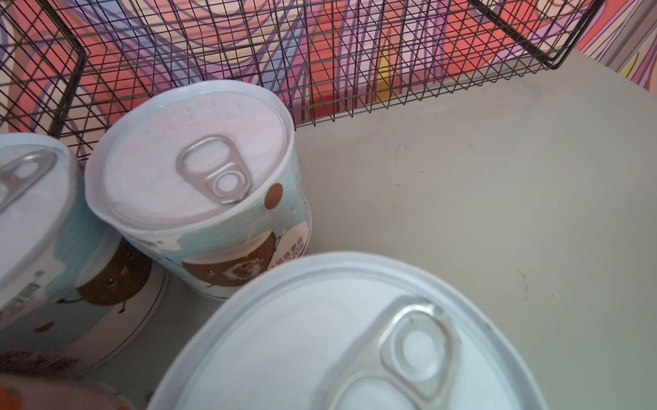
Not the pixel distance, the real one: how far is the point at x=272, y=259 from the point at x=463, y=162?
Just about 130 millimeters.

How far is the point at x=534, y=131 to the point at x=279, y=70?
Approximately 279 millimeters.

How far is the point at x=497, y=121 to the point at x=613, y=232?
Close to 91 millimeters.

From where this photo was taken, how far away is the point at x=628, y=153?
163 millimeters from the camera.

Distance of the point at x=279, y=70 from camera < 200 millimeters?
no

How far off is the point at x=497, y=121 from whoever took this picture?
The depth is 186 millimeters.

Where along the depth axis is the point at x=613, y=232, counting from the camera?
The point at x=613, y=232 sits about 137 millimeters away.

